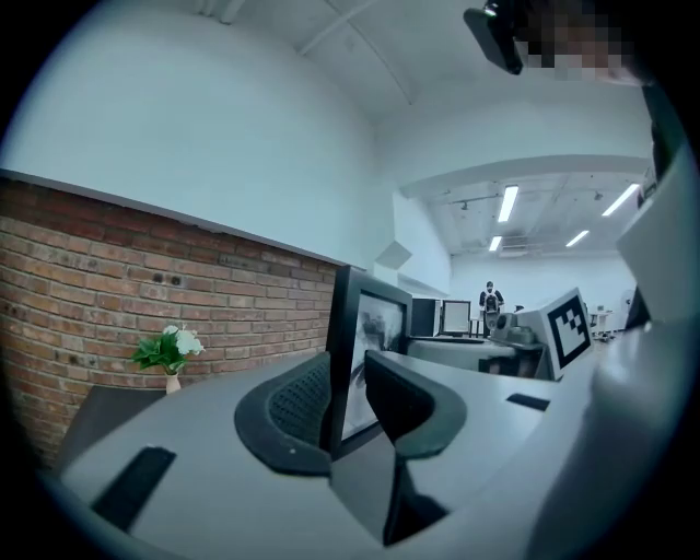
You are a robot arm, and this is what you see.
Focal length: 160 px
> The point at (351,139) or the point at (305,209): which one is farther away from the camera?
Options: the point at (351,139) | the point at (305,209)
the point at (351,139)
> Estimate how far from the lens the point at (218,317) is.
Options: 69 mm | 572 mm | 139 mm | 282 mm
572 mm
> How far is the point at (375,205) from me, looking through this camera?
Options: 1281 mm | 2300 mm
1281 mm
